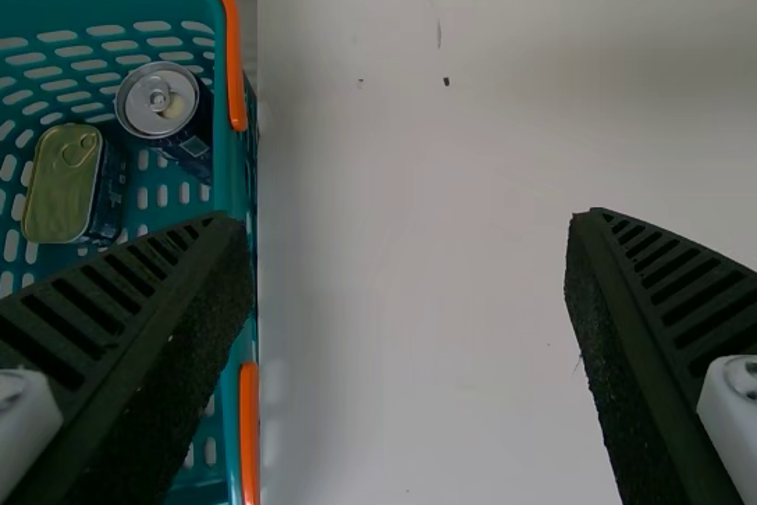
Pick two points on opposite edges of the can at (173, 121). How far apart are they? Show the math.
Real span ~ 5.5 cm
Edges: (154, 151), (201, 81)
Span in the image = sqrt((201 - 154)**2 + (151 - 81)**2) = 84 px
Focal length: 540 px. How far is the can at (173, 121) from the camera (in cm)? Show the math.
Distance from the camera = focal length * real span / span in the image = 540 * 5.5 / 84 = 35.4 cm
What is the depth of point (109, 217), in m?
0.457
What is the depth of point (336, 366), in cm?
32.0
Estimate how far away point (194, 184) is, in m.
0.491
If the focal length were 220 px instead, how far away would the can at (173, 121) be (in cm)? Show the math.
Distance from the camera = focal length * real span / span in the image = 220 * 5.5 / 84 = 14.4 cm
